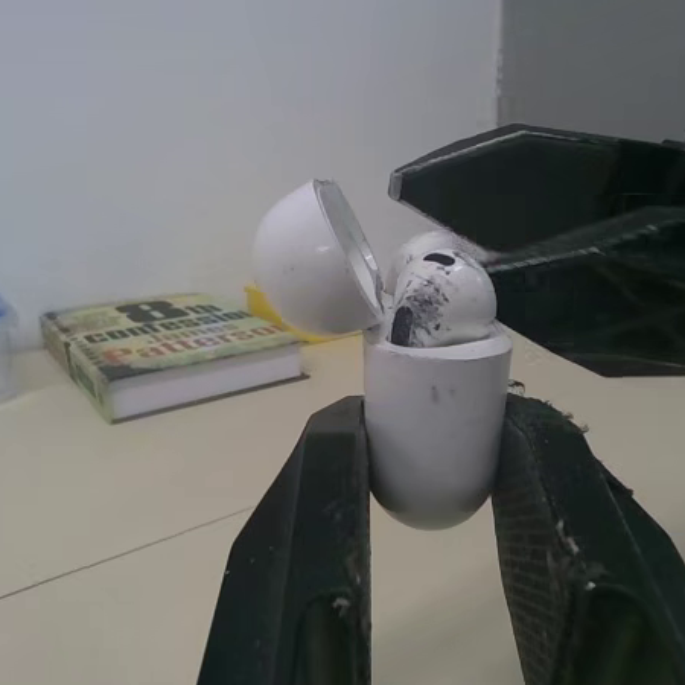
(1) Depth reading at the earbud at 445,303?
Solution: approximately 3.0 inches
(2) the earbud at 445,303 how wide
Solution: approximately 0.5 inches
